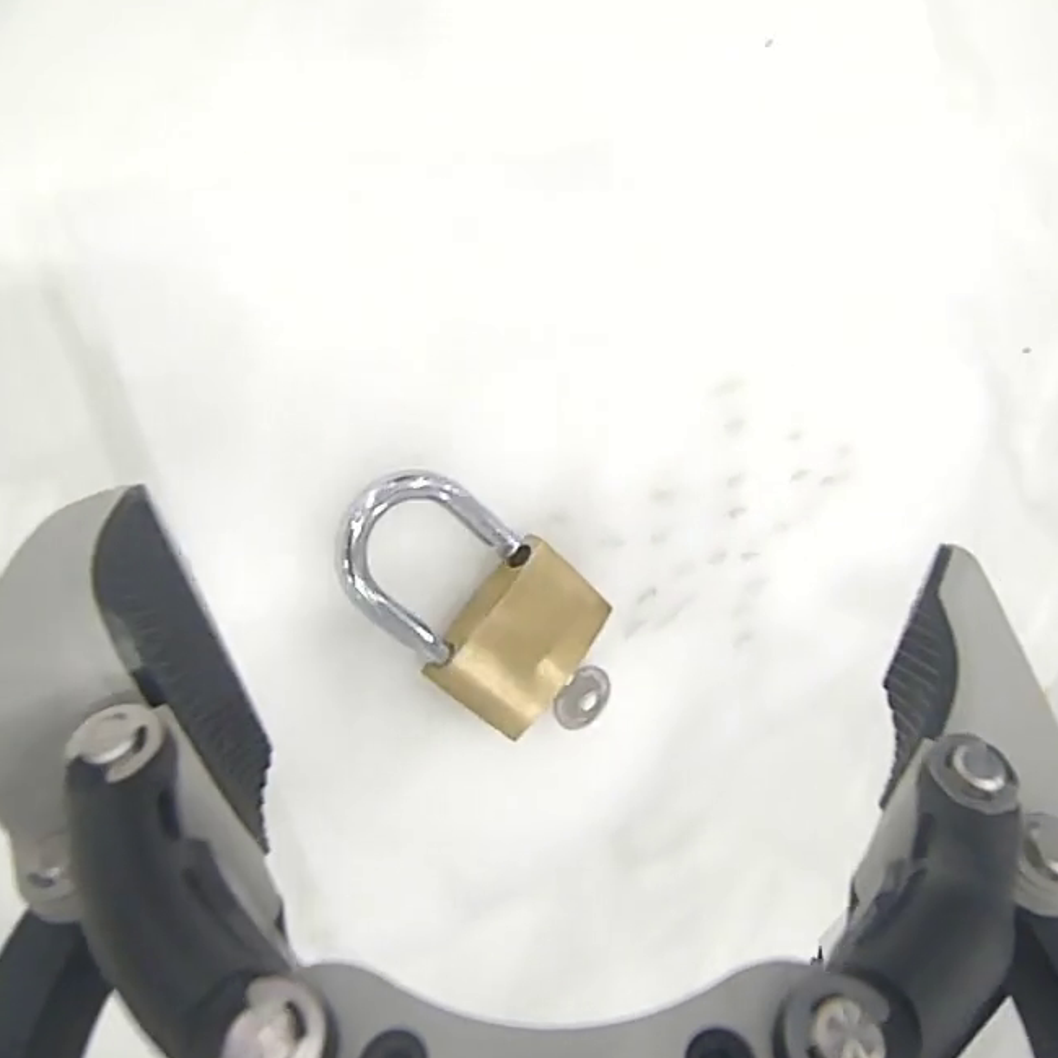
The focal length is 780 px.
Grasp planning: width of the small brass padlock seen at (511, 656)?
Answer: 4.5 cm
